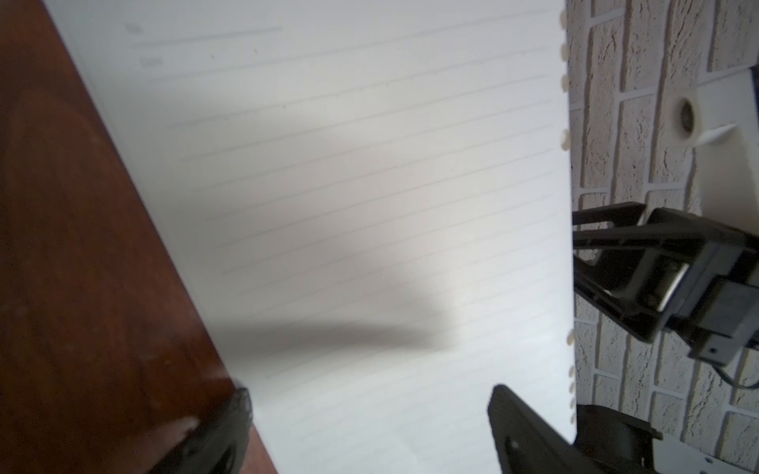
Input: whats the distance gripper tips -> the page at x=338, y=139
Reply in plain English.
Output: The Euclidean distance from the gripper fingertips to the page at x=338, y=139 is 82 millimetres.
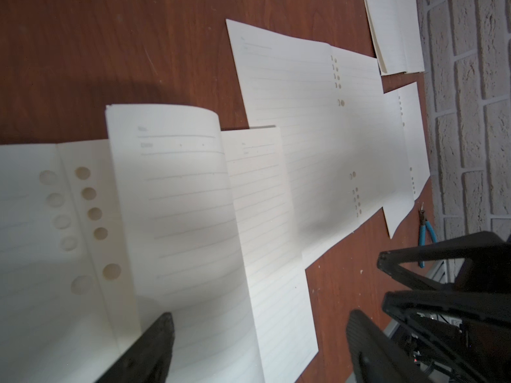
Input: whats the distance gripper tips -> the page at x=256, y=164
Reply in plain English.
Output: The Euclidean distance from the gripper fingertips to the page at x=256, y=164 is 107 millimetres.
